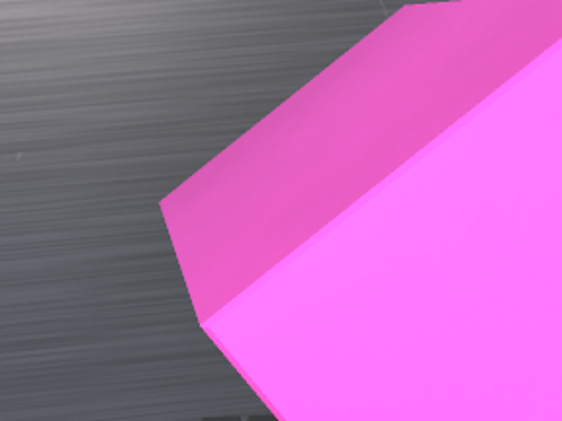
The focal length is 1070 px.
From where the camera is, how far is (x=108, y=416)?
23.1 cm

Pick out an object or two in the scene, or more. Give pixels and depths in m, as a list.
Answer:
- box [527, 308]: 0.137 m

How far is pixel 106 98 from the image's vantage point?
0.720ft

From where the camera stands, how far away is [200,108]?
8.79 inches

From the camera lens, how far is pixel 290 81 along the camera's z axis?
22.5cm

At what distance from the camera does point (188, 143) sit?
0.224 metres

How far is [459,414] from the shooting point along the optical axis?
0.451 ft

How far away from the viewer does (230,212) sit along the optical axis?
17.2cm
